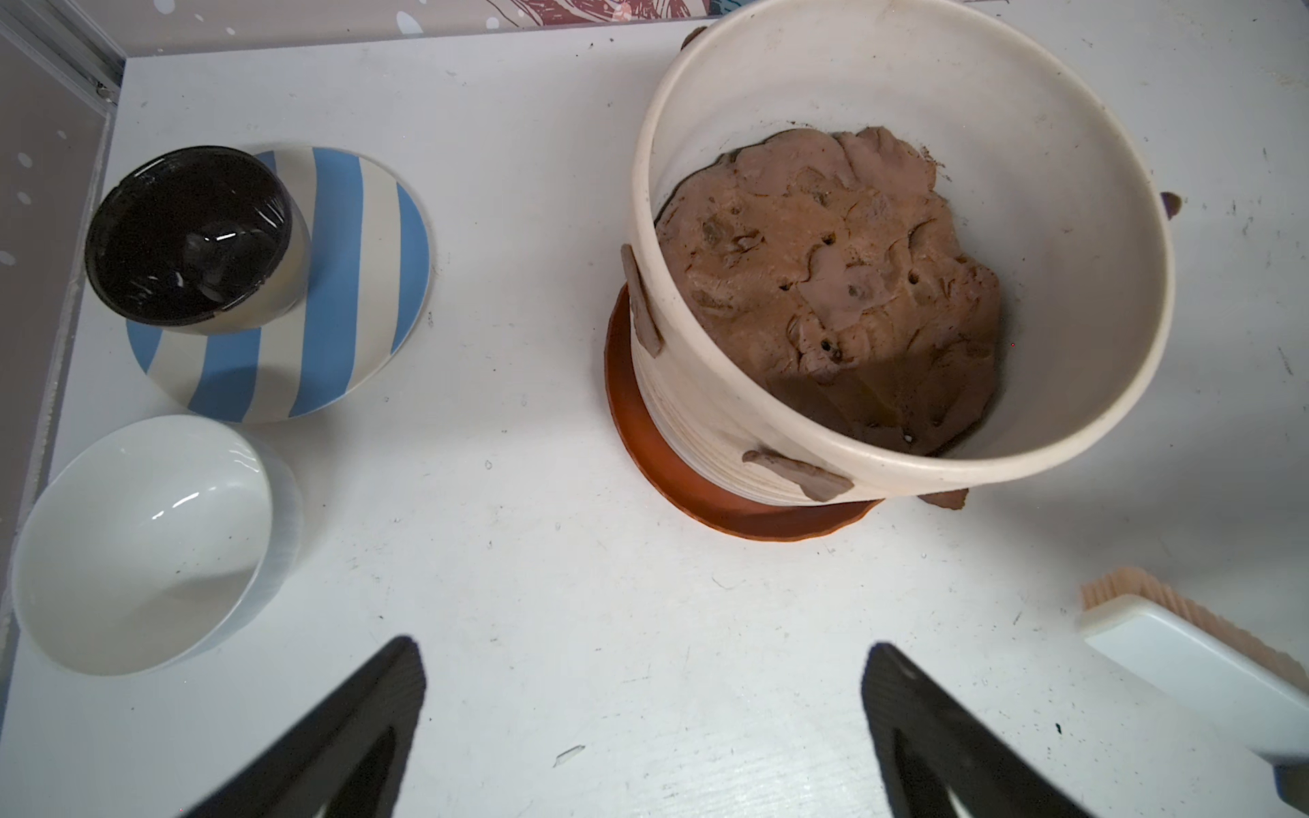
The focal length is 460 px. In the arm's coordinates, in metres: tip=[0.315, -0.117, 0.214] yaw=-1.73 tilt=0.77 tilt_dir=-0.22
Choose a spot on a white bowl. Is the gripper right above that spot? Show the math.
White bowl: pixel (915, 66)
Spot straight below the gripper: (626, 586)
Offset right in the picture ≈ 0.132 m
Offset up in the picture ≈ 0.226 m
Picture right, in the arm's axes = (cos(yaw), sin(yaw)) = (cos(-1.73), sin(-1.73)) = (-0.159, -0.987)
Picture up, in the arm's axes = (-sin(yaw), cos(yaw)) = (0.987, -0.159)
Move = offset right × picture right + offset up × picture up = 0.132 × (-0.159, -0.987) + 0.226 × (0.987, -0.159) = (0.202, -0.166) m
Goal = tip + move = (0.315, -0.117) + (0.202, -0.166) = (0.517, -0.283) m
Distance to move = √(0.202² + (-0.166)²) = 0.261 m
Lined up (within 0.02 m)? 0.261 ≥ 0.02, so no
